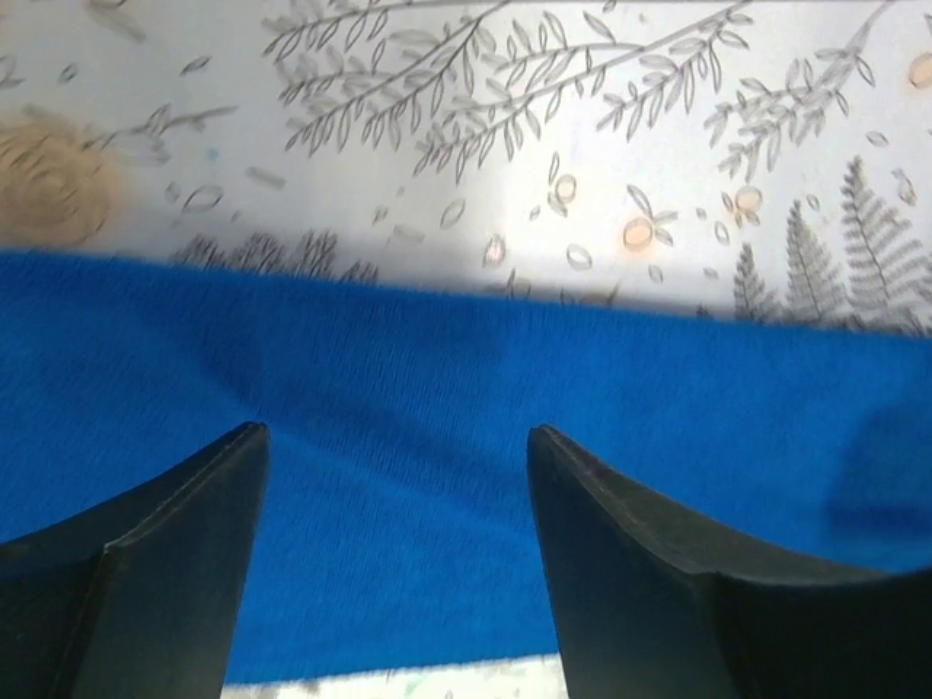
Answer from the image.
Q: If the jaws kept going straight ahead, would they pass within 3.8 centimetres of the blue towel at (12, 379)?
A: no
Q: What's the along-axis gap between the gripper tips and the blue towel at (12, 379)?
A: roughly 0.9 centimetres
